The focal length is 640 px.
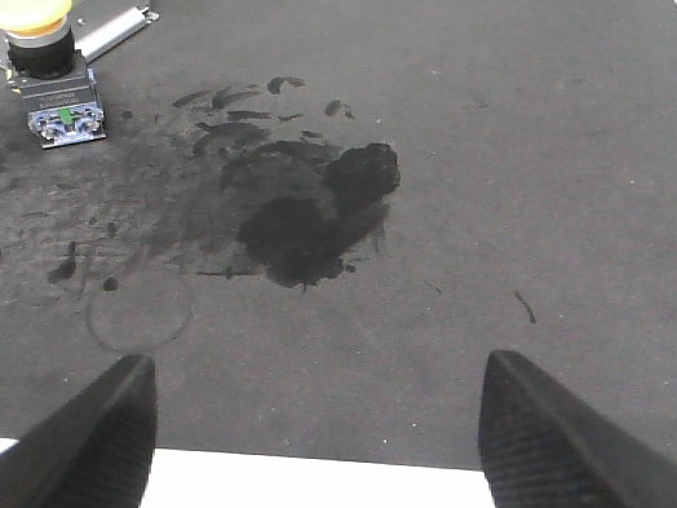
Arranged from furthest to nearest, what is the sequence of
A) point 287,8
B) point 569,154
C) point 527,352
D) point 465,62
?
point 287,8, point 465,62, point 569,154, point 527,352

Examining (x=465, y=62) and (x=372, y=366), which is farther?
(x=465, y=62)

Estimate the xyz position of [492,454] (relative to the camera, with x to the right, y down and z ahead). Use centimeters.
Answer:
(2.7, 3.5, 11.4)

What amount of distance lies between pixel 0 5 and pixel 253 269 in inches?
6.53

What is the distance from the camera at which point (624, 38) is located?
0.43 m

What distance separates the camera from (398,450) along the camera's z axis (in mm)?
242

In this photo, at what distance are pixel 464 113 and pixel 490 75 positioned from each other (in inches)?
1.68

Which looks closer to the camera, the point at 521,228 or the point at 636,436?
the point at 636,436

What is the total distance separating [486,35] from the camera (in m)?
0.43

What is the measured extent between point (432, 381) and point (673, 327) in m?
0.11

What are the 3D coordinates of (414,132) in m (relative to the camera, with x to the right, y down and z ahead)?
(0.042, -0.068, 0.359)

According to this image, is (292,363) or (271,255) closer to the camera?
(292,363)

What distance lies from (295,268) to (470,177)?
110 mm

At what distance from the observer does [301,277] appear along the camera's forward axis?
291mm

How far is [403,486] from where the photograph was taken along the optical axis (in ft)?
0.69

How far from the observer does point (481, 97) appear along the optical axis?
1.254ft

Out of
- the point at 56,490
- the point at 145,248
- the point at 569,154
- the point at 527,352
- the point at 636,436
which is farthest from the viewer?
the point at 569,154

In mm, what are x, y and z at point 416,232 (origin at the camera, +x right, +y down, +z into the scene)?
(38, -11, 311)

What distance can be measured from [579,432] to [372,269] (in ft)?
0.68

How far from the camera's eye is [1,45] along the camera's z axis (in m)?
0.36

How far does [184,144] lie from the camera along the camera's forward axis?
0.34 metres

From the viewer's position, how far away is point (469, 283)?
0.29 meters

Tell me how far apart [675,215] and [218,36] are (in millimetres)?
287
